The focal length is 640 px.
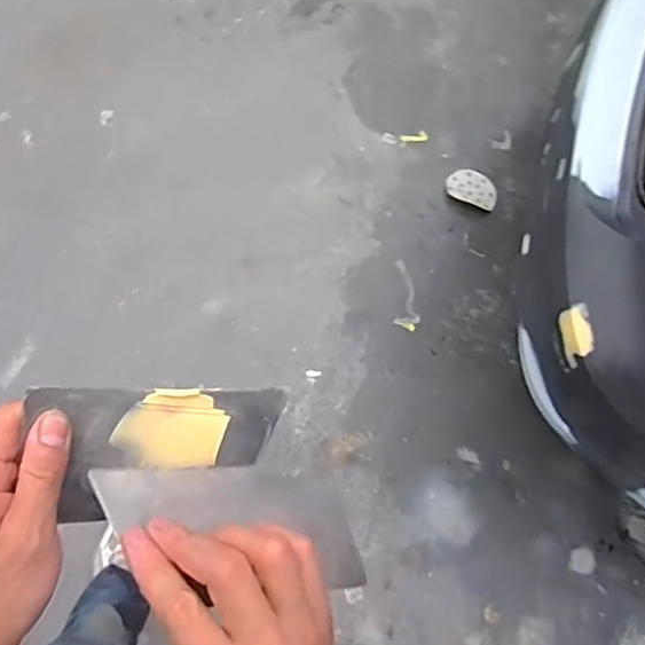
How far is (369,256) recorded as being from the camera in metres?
1.72

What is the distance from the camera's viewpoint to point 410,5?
205.6 centimetres

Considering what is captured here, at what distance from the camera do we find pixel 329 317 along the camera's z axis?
164.2 cm

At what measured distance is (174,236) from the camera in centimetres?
166.5

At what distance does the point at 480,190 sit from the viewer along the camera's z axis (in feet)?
5.96

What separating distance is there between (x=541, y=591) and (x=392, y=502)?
367 millimetres

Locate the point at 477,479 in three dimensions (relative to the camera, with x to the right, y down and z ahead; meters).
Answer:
(0.355, 0.367, 1.560)

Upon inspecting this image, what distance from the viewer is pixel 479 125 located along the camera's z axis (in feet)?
6.22

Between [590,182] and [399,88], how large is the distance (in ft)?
3.05

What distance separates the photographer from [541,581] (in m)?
1.49

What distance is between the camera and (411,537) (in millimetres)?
1496

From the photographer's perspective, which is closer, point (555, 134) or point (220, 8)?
point (555, 134)

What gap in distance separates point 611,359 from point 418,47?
1299 millimetres

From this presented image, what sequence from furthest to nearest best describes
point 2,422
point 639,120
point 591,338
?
1. point 639,120
2. point 591,338
3. point 2,422

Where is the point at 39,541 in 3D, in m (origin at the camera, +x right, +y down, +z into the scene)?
(-0.131, 0.101, 0.287)

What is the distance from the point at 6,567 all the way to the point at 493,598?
1.38 meters

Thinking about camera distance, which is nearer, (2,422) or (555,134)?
(2,422)

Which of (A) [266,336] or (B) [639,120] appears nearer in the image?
(B) [639,120]

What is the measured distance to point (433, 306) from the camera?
1.68 m

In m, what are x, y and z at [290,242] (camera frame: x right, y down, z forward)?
(-0.092, -0.216, 1.714)

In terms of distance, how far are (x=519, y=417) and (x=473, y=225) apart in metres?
0.53

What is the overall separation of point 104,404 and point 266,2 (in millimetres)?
1910

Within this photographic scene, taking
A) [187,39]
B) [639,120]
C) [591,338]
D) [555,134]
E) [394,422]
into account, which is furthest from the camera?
[187,39]
